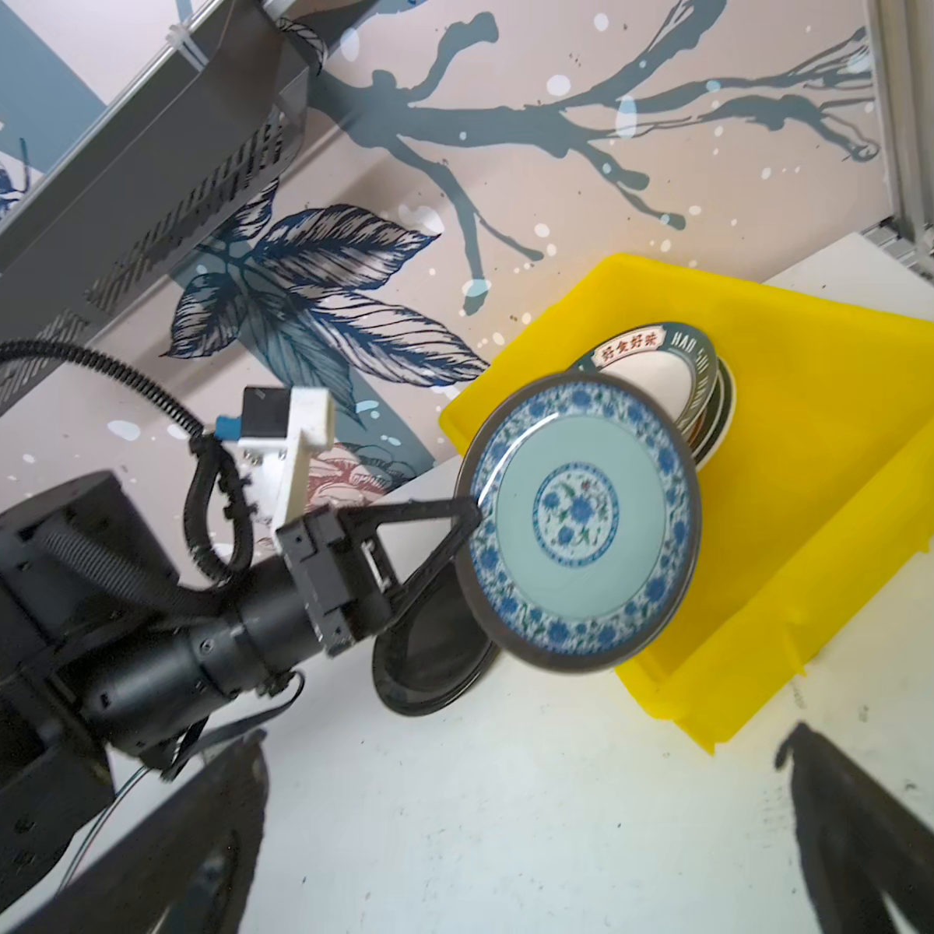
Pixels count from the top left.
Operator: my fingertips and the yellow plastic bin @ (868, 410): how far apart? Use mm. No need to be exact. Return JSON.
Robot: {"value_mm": 349}
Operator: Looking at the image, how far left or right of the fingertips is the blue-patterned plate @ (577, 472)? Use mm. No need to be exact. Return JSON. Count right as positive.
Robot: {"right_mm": 29}
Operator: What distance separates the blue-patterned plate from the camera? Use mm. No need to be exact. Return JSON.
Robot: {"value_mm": 294}
